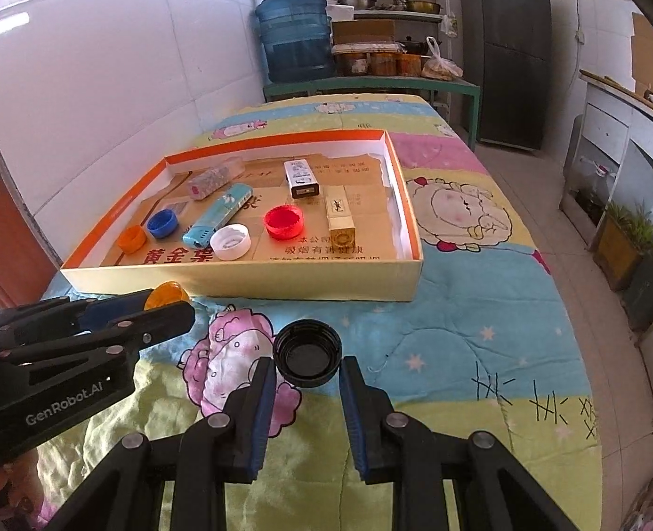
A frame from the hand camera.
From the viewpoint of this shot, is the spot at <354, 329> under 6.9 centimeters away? no
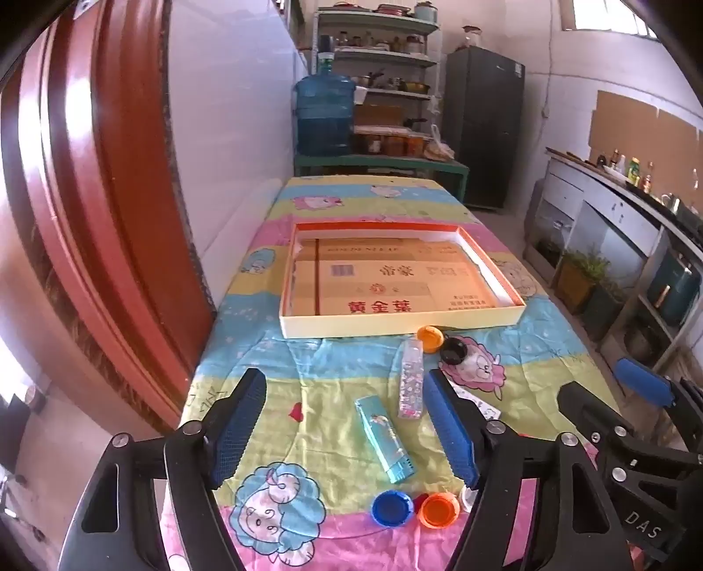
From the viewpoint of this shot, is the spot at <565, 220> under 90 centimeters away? no
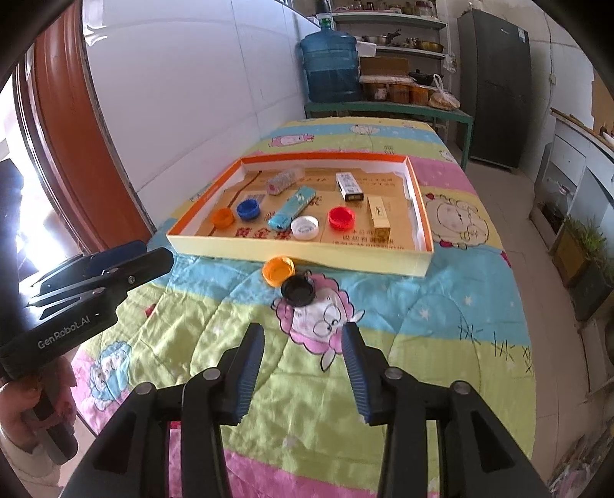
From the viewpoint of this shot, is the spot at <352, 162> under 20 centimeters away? no
